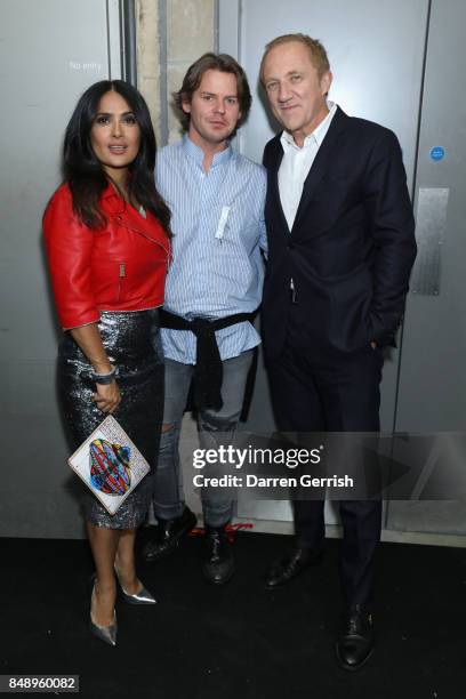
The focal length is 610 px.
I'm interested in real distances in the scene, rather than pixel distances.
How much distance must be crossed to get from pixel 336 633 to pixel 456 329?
122 cm

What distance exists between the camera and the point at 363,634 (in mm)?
1937

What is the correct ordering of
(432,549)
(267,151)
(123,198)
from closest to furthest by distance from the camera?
(123,198)
(267,151)
(432,549)

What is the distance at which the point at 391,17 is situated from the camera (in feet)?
7.08

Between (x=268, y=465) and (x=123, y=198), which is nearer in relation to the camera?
(x=123, y=198)

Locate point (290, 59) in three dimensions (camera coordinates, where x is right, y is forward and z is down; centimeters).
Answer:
(17, 182, -87)

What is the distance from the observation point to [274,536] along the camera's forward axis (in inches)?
102

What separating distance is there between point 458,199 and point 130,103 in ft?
4.16

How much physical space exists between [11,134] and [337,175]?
1220 millimetres

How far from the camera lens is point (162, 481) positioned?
2.32m

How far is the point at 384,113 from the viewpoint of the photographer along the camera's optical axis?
7.38 feet

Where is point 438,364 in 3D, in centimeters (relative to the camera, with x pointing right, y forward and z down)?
(83, 245, 6)

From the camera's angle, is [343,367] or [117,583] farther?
[117,583]

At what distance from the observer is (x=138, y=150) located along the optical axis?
1824 millimetres

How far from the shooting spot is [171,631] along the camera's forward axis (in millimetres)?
2041

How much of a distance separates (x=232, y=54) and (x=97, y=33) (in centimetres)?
49

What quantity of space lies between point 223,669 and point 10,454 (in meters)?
1.22

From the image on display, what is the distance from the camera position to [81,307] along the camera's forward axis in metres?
1.66

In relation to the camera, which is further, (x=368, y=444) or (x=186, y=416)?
(x=186, y=416)

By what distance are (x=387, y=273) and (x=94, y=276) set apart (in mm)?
859

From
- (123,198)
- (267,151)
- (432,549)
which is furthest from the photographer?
(432,549)

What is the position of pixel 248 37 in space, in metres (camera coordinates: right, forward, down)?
(0.06, 2.24, -1.16)

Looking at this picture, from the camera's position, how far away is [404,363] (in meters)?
2.46
